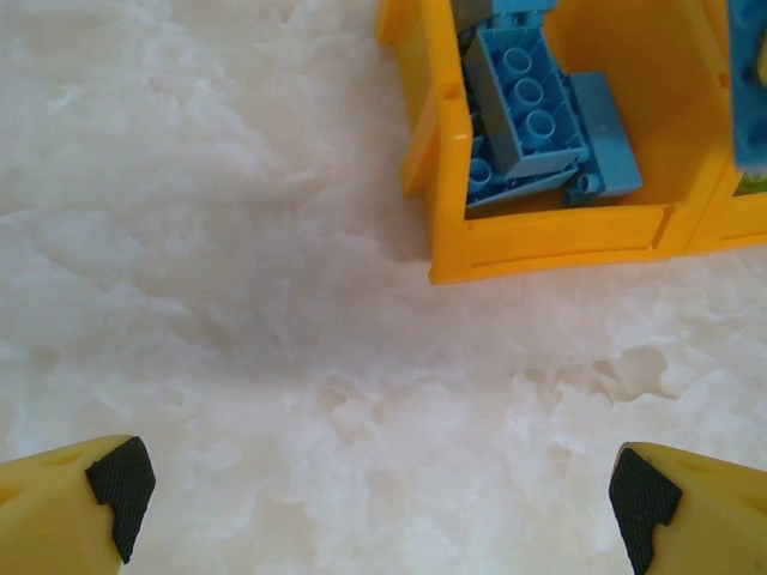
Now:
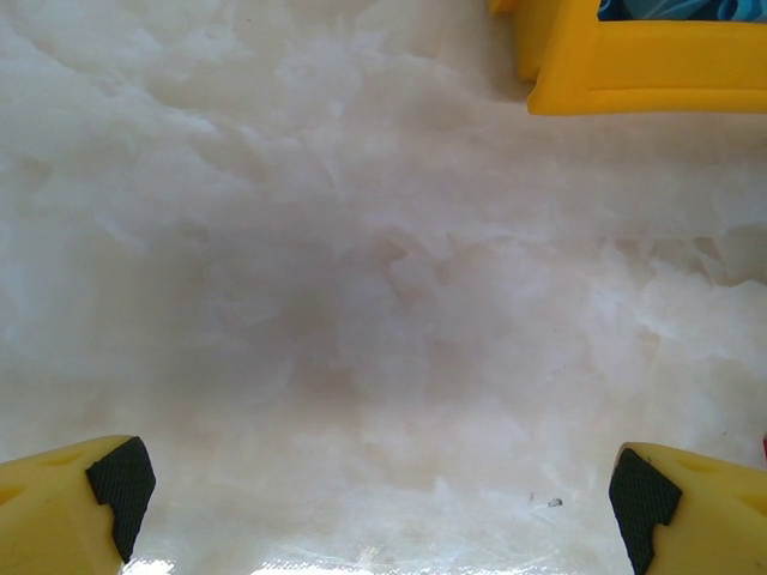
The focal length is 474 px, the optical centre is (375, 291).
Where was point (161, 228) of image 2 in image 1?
[145, 395]
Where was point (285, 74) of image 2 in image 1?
[243, 261]
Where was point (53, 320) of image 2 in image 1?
hidden
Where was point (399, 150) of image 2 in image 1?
[337, 313]
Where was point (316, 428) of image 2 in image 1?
[276, 557]
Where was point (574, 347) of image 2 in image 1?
[495, 468]
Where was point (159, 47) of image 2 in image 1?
[144, 249]
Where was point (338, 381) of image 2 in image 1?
[293, 514]
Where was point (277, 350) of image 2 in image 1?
[241, 491]
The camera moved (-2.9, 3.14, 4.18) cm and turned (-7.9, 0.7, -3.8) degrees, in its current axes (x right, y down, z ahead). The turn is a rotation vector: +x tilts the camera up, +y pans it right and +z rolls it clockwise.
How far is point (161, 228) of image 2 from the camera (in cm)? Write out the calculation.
In image 1: (145, 395)
Lens distortion: small
With the camera's turn undone = (145, 395) rotated by (7.9, -0.7, 3.8) degrees = (138, 313)
Disparity in y = 313 - 228 = 85 px
Pixels from centre = 313 - 291 = 22 px
Depth = (focal length * move down - pixels from centre * move ahead) / disparity = (474 * 3.14 - 22 * 4.18) / 85 = (1488.36 - 91.96) / 85 = 1396.4 / 85 = 16.4 cm
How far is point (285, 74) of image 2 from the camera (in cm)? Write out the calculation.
In image 1: (243, 261)
Lens distortion: small
With the camera's turn undone = (243, 261) rotated by (7.9, -0.7, 3.8) degrees = (239, 185)
Disparity in y = 185 - 74 = 111 px
Pixels from centre = 185 - 291 = -106 px
Depth = (focal length * move down - pixels from centre * move ahead) / disparity = (474 * 3.14 - (-106) * 4.18) / 111 = (1488.36 - (-443.08)) / 111 = 1931.44 / 111 = 17.4 cm
